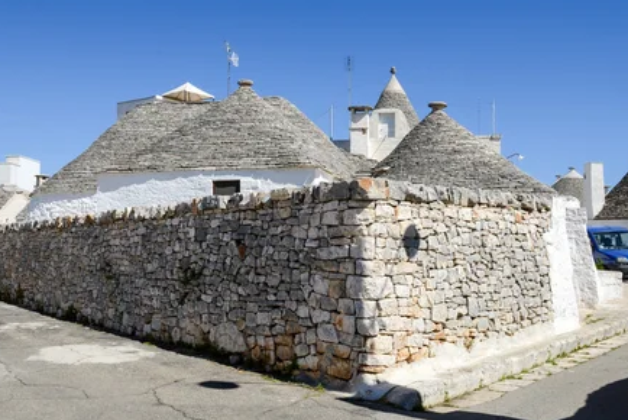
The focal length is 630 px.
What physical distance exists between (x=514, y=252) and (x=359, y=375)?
3.83 meters

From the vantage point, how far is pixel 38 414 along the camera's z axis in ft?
18.6

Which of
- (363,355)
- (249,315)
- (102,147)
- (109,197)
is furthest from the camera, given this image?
(102,147)

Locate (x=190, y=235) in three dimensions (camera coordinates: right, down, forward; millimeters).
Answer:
(-1875, 384, 9444)

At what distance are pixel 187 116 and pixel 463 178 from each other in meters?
10.7

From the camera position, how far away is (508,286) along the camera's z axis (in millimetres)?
9197

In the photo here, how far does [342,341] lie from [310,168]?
8.44 metres

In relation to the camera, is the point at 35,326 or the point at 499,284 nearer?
the point at 499,284

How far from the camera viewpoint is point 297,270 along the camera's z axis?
24.8 ft

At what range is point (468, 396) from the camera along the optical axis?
23.1ft

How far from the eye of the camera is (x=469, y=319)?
8211mm

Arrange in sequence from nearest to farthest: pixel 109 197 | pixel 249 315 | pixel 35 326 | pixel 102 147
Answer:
pixel 249 315 < pixel 35 326 < pixel 109 197 < pixel 102 147

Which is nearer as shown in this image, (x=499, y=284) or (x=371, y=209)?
(x=371, y=209)

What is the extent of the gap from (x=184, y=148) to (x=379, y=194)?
33.7 feet

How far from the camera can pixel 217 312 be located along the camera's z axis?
8.73 metres

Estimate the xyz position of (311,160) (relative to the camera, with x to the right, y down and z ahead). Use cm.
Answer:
(-6, -120, 1520)

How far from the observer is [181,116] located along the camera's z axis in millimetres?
21165

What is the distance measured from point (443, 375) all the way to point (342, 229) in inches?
81.0

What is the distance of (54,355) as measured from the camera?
8.67 metres

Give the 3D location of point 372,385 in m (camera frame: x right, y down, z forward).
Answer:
(0.62, 1.88, 6.64)

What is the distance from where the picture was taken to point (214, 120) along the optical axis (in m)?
16.7

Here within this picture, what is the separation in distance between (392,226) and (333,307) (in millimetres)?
1139

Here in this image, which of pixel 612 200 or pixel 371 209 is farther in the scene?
pixel 612 200
